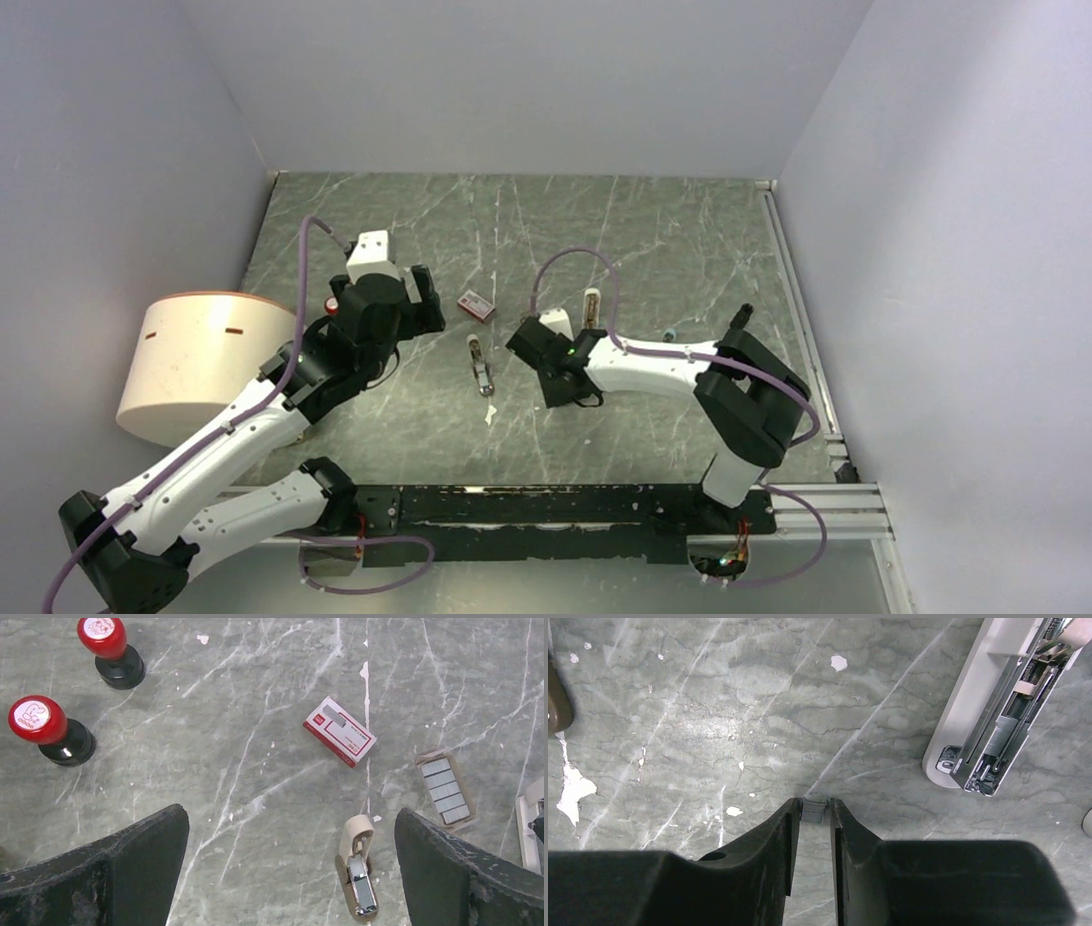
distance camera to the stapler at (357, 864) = 34.4 centimeters
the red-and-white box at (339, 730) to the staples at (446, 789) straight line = 13.1 centimeters
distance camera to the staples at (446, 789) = 38.7 centimeters
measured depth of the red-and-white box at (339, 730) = 38.0 centimeters
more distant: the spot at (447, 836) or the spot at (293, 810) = The spot at (293, 810)
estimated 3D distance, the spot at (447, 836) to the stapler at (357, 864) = 25.0 centimeters
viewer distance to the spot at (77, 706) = 37.7 centimeters
